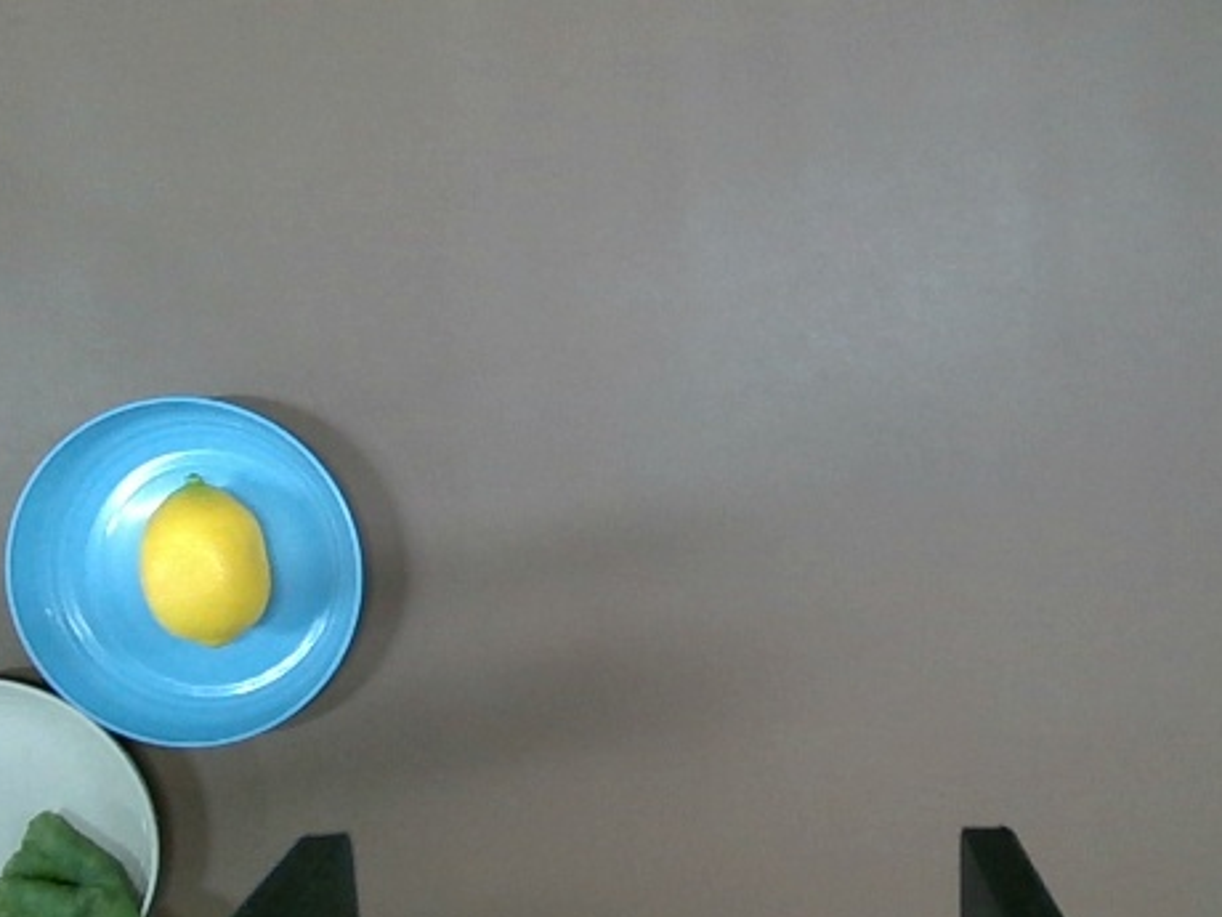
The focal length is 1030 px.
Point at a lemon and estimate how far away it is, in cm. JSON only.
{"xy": [208, 564], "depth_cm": 53.1}
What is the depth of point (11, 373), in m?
0.584
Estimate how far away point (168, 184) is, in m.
0.579
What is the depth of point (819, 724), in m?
0.606
